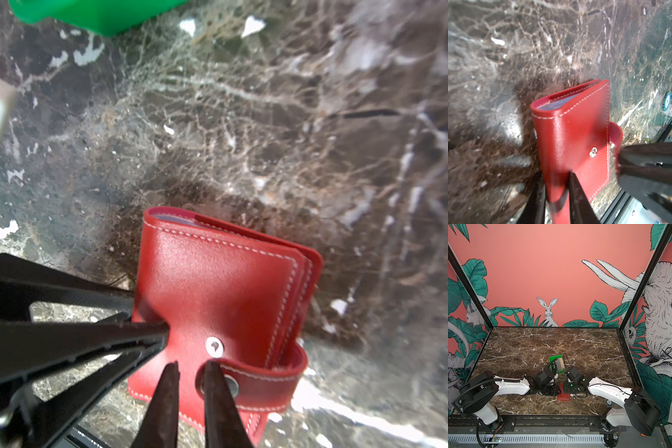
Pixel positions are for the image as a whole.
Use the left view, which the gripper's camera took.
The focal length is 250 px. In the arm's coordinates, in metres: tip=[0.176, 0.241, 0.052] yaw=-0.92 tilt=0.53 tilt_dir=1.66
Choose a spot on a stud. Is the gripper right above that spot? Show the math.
Stud: pixel (213, 345)
Spot straight below the gripper: (210, 340)
Offset right in the picture: about 0.002 m
Offset up in the picture: about -0.003 m
Picture right, in the arm's axes = (cos(yaw), sin(yaw)) = (cos(-0.92), sin(-0.92)) = (0.606, -0.796)
Picture up, in the arm's axes = (-sin(yaw), cos(yaw)) = (0.796, 0.606)
Move = offset right * picture right + offset up * picture up = 0.002 * (0.606, -0.796) + (-0.003) * (0.796, 0.606) = (-0.001, -0.003) m
Target = tip + move = (0.176, 0.241) + (-0.001, -0.003) = (0.175, 0.238) m
Distance to move = sqrt((-0.001)^2 + (-0.003)^2) = 0.003 m
Lined up (within 0.02 m)? 0.003 < 0.02, so yes
